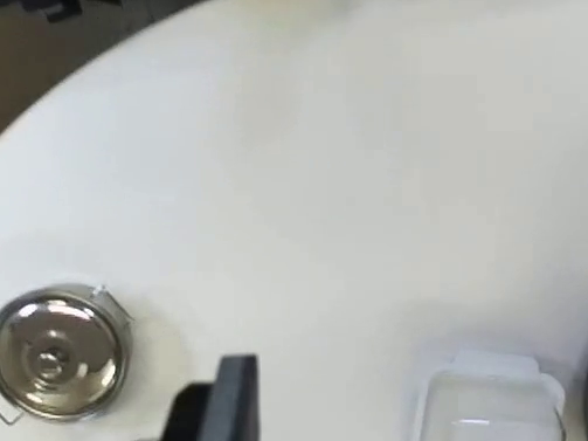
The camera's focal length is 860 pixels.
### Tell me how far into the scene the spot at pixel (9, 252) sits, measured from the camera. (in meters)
0.626

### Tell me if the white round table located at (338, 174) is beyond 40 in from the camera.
no

